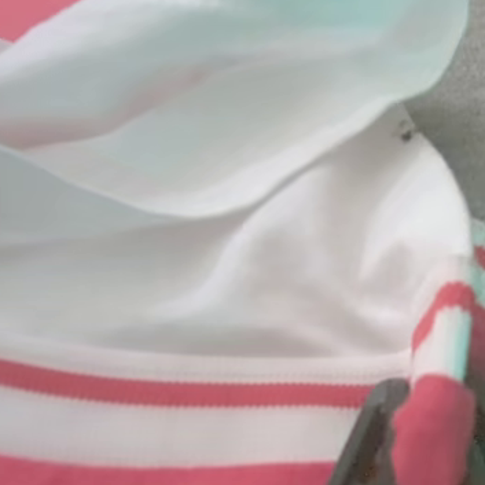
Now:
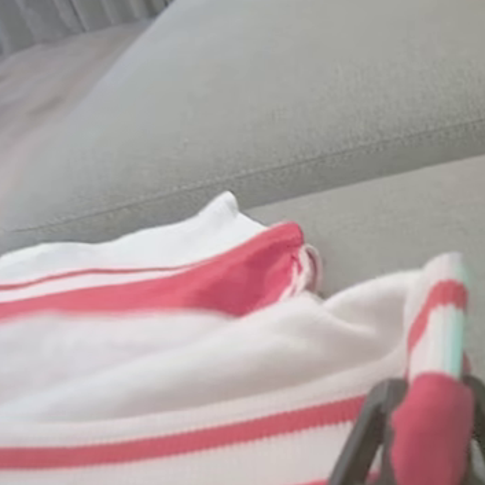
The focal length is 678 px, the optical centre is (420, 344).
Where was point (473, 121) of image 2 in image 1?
out of view
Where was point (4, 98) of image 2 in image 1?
out of view
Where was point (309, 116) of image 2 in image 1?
out of view
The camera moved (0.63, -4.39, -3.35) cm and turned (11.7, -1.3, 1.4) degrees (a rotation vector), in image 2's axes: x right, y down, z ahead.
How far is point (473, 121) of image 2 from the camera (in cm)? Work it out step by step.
Same point in image 1: out of view, so can't triangulate
Estimated depth ≈ 50.0 cm
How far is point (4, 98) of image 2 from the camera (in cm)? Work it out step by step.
Same point in image 1: out of view, so can't triangulate
Estimated depth ≈ 245.2 cm
